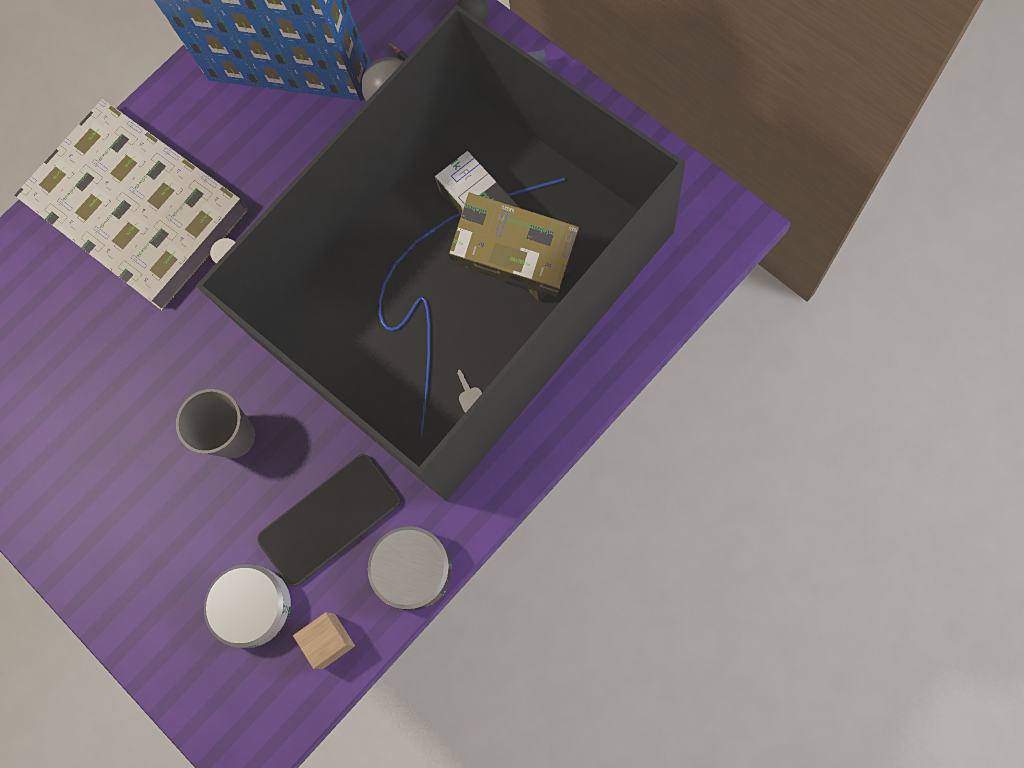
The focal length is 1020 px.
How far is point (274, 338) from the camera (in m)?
1.173
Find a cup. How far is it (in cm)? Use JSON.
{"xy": [214, 425], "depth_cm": 114.3}
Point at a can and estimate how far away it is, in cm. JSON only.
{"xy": [409, 568], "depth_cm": 105.9}
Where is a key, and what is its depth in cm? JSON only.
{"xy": [468, 394], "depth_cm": 113.3}
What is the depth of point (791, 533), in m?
1.831
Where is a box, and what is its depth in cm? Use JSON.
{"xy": [513, 244], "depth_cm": 104.0}
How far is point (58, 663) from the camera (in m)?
1.882
